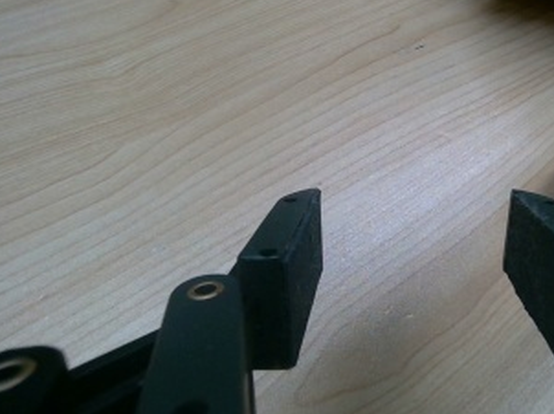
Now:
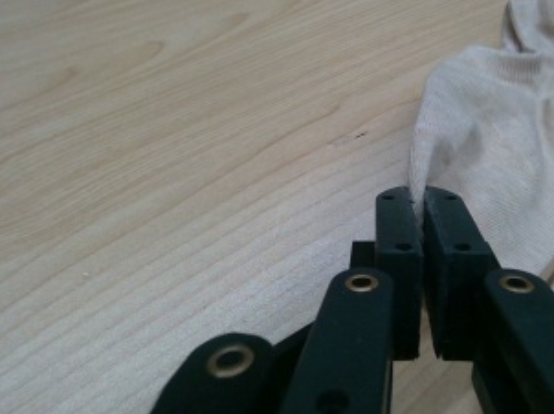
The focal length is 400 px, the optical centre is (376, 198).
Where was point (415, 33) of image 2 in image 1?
out of view
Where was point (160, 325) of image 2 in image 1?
[278, 173]
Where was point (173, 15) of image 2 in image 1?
out of view
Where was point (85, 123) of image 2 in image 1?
[193, 39]
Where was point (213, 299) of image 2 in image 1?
[316, 157]
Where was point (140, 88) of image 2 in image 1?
[232, 14]
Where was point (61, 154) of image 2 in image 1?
[180, 61]
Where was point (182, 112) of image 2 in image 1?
[270, 31]
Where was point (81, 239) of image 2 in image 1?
[207, 117]
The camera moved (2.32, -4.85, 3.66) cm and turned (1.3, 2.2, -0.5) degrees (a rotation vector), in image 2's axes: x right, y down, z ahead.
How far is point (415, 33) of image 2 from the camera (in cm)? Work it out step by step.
Match in image 1: out of view, so can't triangulate
Depth ≈ 23.3 cm
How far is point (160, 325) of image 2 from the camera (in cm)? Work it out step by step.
Match in image 1: (278, 173)
Lens distortion: small
Without the rotation = (278, 173) rotated by (-1.3, -2.2, 0.5) degrees = (262, 181)
Parallax in y = 181 − 325 = -144 px
Pixels from centre = 181 − 198 = -17 px
Depth = (focal length × move down − pixels from centre × move ahead) ÷ parallax = (400 × (-4.85) − (-17) × 3.66) ÷ (-144) = (-1940 − (-62.22)) ÷ (-144) = -1877.78 ÷ (-144) = 13.0 cm
